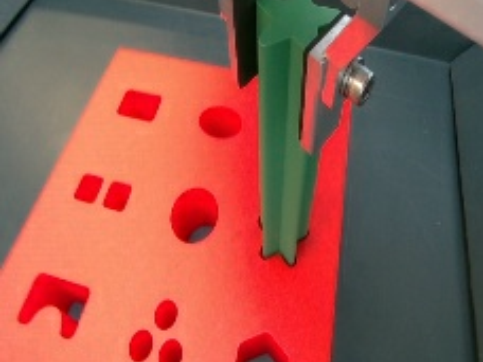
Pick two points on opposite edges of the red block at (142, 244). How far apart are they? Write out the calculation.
Actual size ~ 23.2 cm
Endpoints: (21, 234), (338, 261)
Apparent size = sqrt((338 - 21)**2 + (261 - 234)**2) = 318 px
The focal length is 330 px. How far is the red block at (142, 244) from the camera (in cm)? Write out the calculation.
Distance from the camera = focal length * actual size / apparent size = 330 * 23.2 / 318 = 24.1 cm
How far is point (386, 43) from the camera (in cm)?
39.6
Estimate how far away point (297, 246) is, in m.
0.240
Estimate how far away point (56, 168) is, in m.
0.266
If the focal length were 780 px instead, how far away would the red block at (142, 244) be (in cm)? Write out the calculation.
Distance from the camera = focal length * actual size / apparent size = 780 * 23.2 / 318 = 56.9 cm
